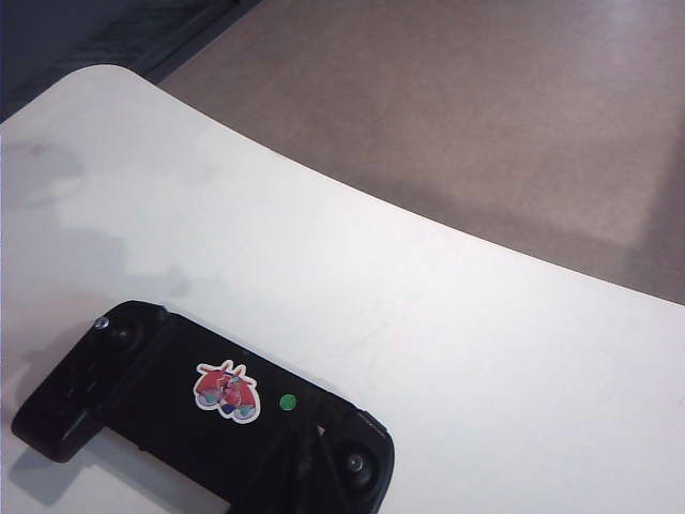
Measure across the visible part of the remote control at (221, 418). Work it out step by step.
Actual size ≈ 21.5 cm
Endpoints: (55, 367), (391, 470)
Size in the image = √((391 − 55)² + (470 − 367)²) = 351 px
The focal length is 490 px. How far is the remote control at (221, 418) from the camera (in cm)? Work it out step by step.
Depth = focal length × actual size ÷ size in the image = 490 × 21.5 ÷ 351 = 30.0 cm
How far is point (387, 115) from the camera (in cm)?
157.5
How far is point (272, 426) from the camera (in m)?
0.292
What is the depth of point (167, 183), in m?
0.431
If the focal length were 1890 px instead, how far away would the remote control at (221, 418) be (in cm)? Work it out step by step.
Depth = focal length × actual size ÷ size in the image = 1890 × 21.5 ÷ 351 = 115.8 cm
